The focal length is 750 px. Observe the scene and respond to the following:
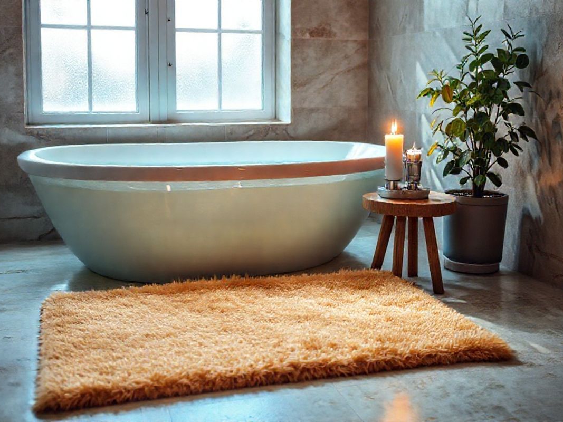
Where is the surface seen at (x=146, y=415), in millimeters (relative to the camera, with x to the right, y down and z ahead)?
(-342, 521, 1888)

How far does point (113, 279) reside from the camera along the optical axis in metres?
3.17

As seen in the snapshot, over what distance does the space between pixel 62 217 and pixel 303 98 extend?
76.5 inches

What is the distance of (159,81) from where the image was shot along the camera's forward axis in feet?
14.5

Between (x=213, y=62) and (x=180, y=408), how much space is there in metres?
2.97

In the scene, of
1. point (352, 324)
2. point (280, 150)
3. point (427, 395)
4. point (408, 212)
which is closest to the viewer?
point (427, 395)

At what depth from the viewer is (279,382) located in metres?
2.10

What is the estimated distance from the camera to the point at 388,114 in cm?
442

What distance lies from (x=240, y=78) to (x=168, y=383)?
115 inches

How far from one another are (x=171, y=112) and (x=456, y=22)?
175 centimetres

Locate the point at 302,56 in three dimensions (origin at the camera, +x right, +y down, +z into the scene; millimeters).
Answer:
(128, -939, 4522)

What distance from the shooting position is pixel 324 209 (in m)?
3.20

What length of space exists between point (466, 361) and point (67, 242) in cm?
181

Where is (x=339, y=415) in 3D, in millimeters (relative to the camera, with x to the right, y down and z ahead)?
(148, 520, 1898)

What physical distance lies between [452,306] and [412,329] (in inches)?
17.7

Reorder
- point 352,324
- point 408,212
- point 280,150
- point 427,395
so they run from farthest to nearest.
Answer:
point 280,150 > point 408,212 > point 352,324 > point 427,395

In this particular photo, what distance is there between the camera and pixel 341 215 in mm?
3295

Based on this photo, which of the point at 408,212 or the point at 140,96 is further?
the point at 140,96

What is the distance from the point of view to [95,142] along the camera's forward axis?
416cm

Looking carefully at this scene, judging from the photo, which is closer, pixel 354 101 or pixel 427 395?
pixel 427 395

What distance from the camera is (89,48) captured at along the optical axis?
13.9ft

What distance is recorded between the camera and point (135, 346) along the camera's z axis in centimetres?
228

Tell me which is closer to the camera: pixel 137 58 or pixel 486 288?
pixel 486 288
